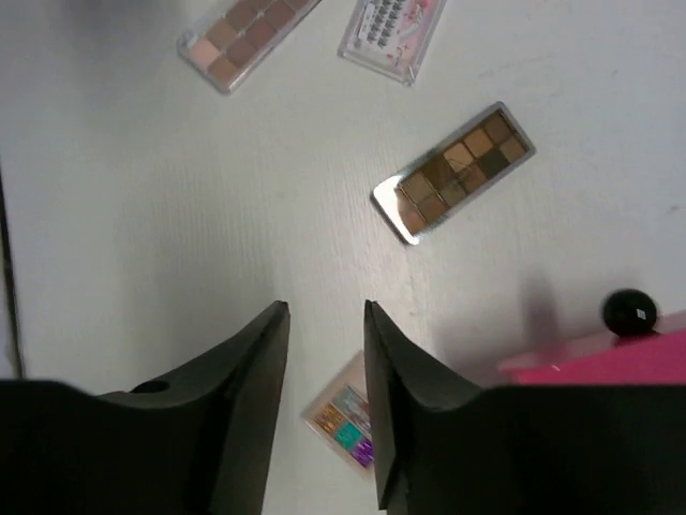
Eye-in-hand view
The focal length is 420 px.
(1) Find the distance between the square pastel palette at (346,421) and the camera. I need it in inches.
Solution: 12.5 in
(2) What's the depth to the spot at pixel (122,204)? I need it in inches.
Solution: 12.4 in
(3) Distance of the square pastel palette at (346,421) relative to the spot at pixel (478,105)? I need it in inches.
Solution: 10.6 in
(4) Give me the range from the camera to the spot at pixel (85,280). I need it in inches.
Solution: 12.2 in
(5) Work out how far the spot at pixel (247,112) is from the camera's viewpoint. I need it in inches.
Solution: 12.7 in
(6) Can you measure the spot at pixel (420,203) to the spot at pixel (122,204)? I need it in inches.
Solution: 8.9 in
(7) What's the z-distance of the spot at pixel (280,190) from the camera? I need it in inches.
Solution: 12.7 in
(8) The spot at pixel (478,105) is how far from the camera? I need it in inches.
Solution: 13.2 in
